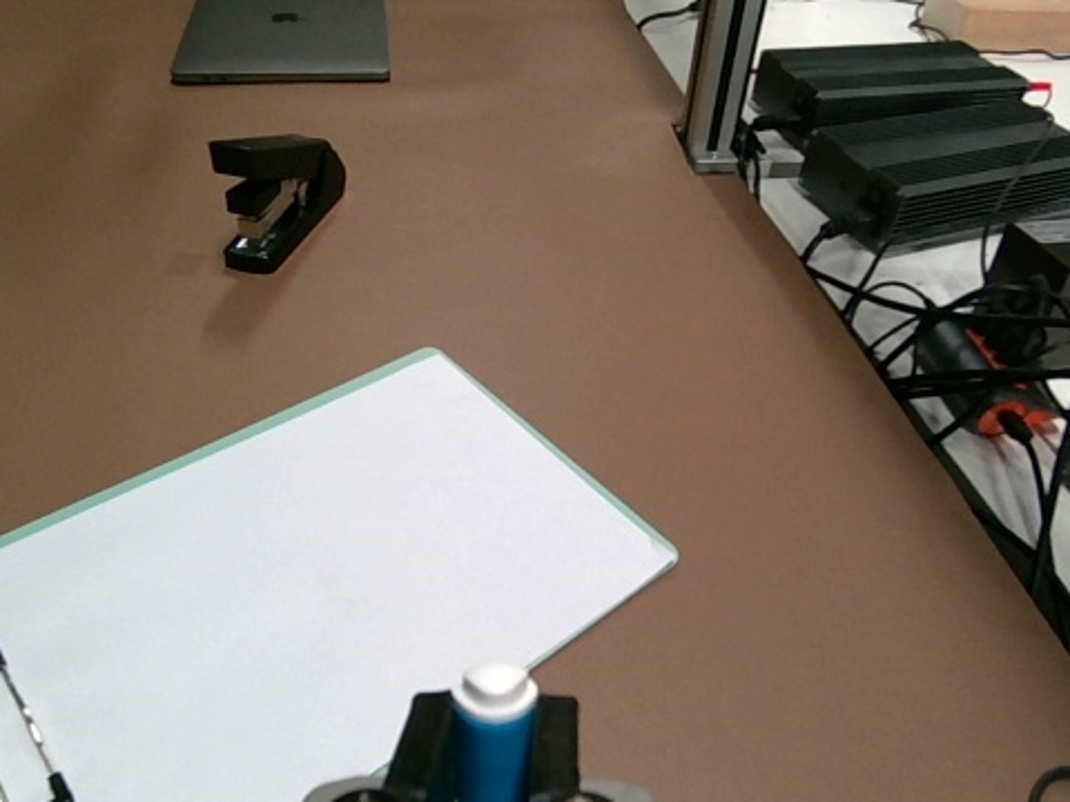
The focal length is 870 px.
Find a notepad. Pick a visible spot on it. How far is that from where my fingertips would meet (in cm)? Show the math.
Where the fingertips would meet: pixel (499, 752), depth ≈ 16.4 cm
Notepad: pixel (221, 633), depth ≈ 39.3 cm
Ahead = object depth - fingertip depth = 39.3 - 16.4 = 22.9 cm
Right of the fingertips ≈ -14.2 cm
Down from the fingertips ≈ 3.0 cm
Straight-line distance = √(ahead² + right² + down²) = √(22.9² + (-14.2)² + 3.0²) = 27.1 cm
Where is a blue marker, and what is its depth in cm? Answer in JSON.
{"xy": [498, 696], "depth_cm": 15.9}
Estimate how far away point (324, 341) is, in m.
0.558
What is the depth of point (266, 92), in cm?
83.5
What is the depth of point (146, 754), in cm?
34.9
